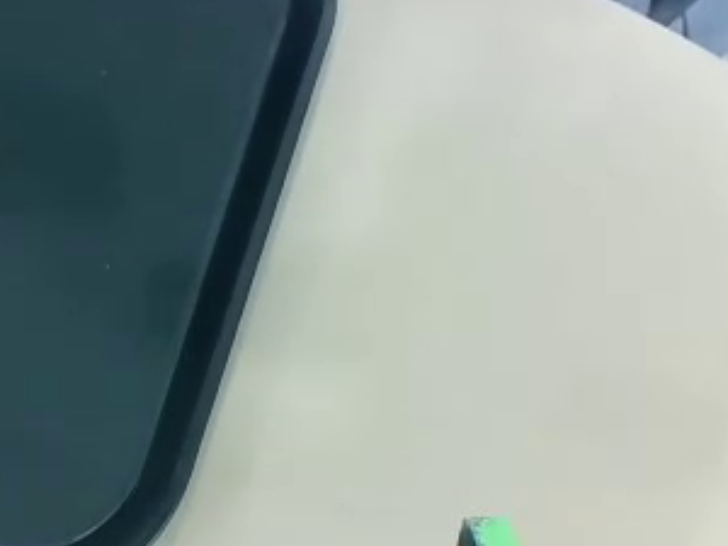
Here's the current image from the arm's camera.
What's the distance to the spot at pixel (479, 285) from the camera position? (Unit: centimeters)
30 cm
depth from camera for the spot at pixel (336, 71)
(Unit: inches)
12 in
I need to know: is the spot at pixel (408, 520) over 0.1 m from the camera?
yes
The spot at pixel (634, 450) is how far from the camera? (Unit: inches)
12 in
